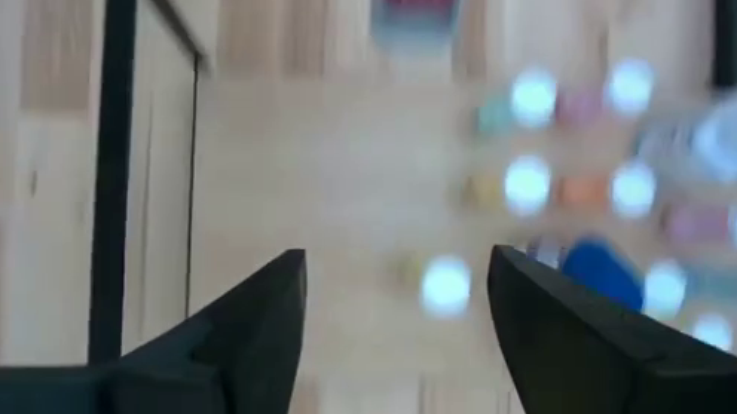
Q: Please tell me the depth of the spot at (492, 55) as seen from the camera.
A. 100 millimeters
B. 377 millimeters
C. 51 millimeters
D. 194 millimeters
A: B.
Q: Given the spot at (657, 129) and the spot at (260, 395), return the one farther from the camera.
A. the spot at (657, 129)
B. the spot at (260, 395)
A: A.
Q: Give the depth of the spot at (684, 117) relative to the camera.
A. 196 millimeters
B. 72 millimeters
C. 322 millimeters
D. 119 millimeters
A: C.
Q: How far is the spot at (580, 141) from me, looking through this camera?
A. 340 millimeters
B. 161 millimeters
A: A.
